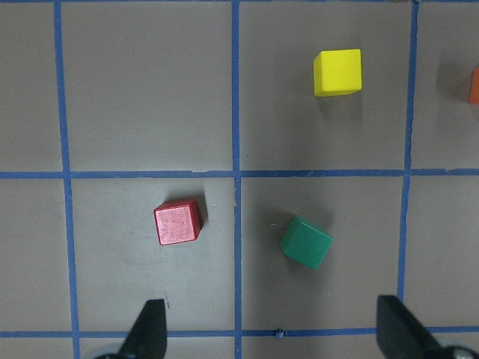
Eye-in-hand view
Prompt: In image coordinates where x increases rightward, what sign, positive or negative, does the horizontal displacement from the red block located at x=177, y=217 to the green block located at x=307, y=243 have?
Response: positive

Prompt: If someone who confuses left with right were asked to point at the object on the right here, which would they point at, the red block located at x=177, y=217 or the yellow block located at x=338, y=66?
Response: the red block

Prompt: Compared with the spot now at the image centre, does the yellow block located at x=338, y=66 slip out of the picture earlier or later when the camera turns left?
Response: earlier

Prompt: Would the yellow block located at x=338, y=66 have a bigger row number than the red block located at x=177, y=217 in an image array where row 0 is the top?
Response: no

